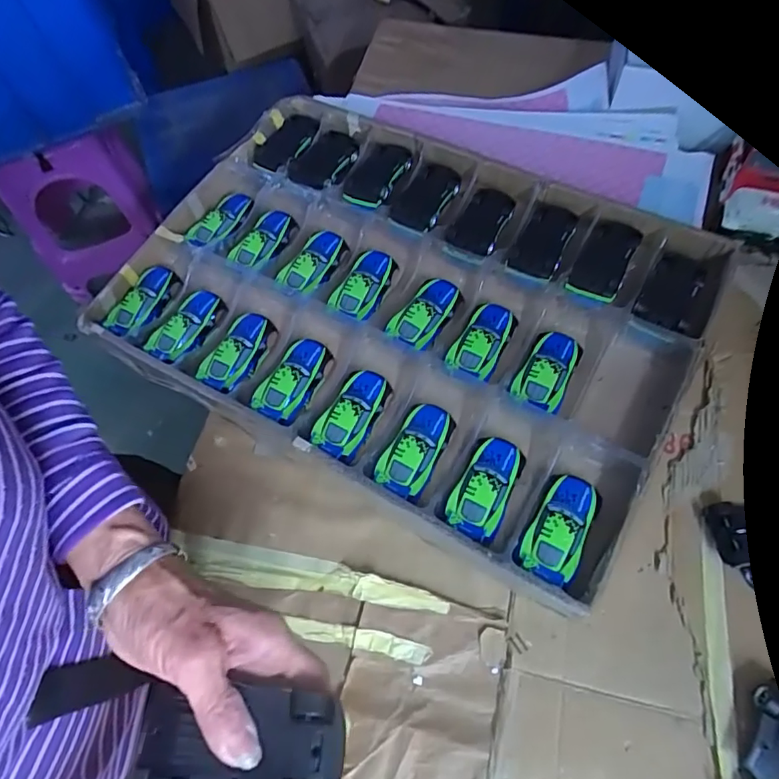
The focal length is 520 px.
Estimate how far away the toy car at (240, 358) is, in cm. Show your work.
Edge pixels: (266, 318), (210, 387)
True size ~ 10.4 cm
Apparent size = sqrt((266 - 210)**2 + (387 - 318)**2) = 89 px
Depth = focal length * true size / apparent size = 520 * 10.4 / 89 = 60.8 cm
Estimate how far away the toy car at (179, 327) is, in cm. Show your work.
Edge pixels: (217, 295), (156, 358)
True size ~ 10.7 cm
Apparent size = sqrt((217 - 156)**2 + (358 - 295)**2) = 88 px
Depth = focal length * true size / apparent size = 520 * 10.7 / 88 = 63.2 cm
